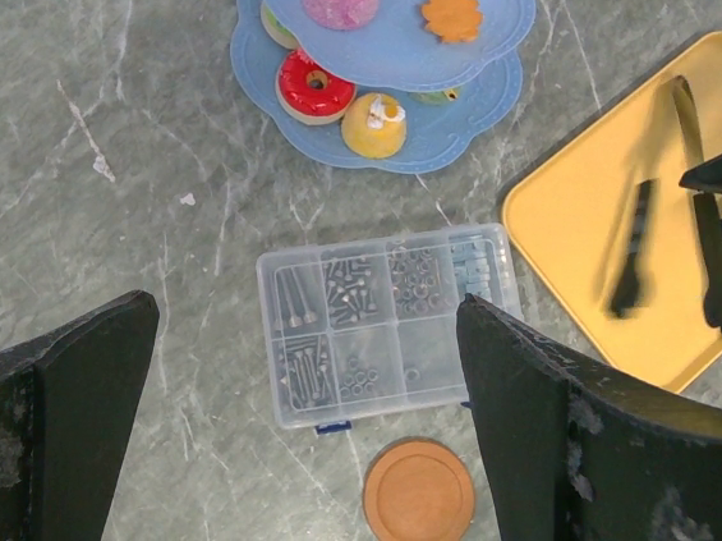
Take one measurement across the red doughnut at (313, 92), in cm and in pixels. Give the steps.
Actual size ~ 6.4 cm
Opposite edges: (278, 71), (342, 113)
Size in the image = sqrt((342 - 278)**2 + (113 - 71)**2) = 77 px
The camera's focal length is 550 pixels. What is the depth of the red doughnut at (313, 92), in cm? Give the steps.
Depth = focal length * actual size / size in the image = 550 * 6.4 / 77 = 45.7 cm
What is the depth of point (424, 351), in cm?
42.7
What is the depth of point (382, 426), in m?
0.456
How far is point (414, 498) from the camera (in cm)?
44.4
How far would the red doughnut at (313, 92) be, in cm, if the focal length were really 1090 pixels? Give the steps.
Depth = focal length * actual size / size in the image = 1090 * 6.4 / 77 = 90.6 cm
